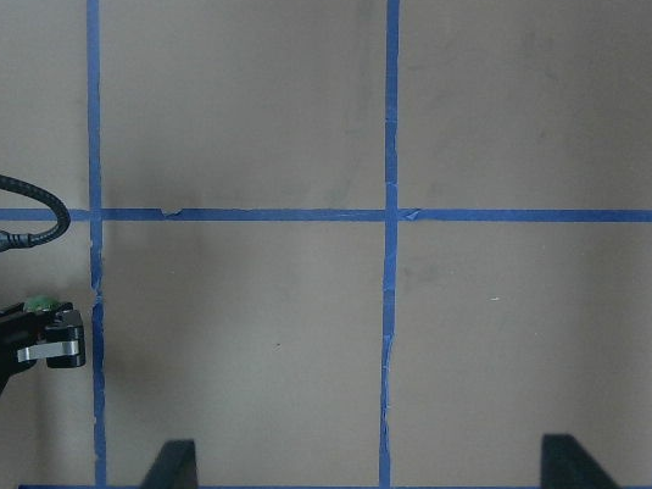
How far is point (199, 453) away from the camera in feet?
1.567

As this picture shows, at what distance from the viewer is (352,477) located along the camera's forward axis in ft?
1.578

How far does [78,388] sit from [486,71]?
0.426m

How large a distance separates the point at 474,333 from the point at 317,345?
0.432 feet

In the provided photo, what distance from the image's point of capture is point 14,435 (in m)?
0.474

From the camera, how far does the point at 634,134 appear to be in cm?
46.3

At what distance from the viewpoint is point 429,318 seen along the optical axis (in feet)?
1.549

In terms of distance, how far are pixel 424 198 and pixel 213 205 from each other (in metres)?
0.173

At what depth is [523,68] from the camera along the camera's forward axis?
1.503 ft

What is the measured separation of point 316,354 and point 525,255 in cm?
19.2

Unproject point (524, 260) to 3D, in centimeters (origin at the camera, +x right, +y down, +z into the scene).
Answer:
(16.4, 1.3, 46.9)

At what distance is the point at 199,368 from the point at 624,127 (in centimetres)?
40.3

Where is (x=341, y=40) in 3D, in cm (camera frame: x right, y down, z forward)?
(1.3, -16.3, 45.5)

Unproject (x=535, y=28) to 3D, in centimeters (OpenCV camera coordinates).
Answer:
(16.8, -17.3, 45.6)

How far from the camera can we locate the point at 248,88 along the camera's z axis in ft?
1.500

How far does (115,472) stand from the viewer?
1.566ft

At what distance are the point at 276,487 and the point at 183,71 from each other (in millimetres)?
356

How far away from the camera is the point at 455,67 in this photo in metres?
0.457
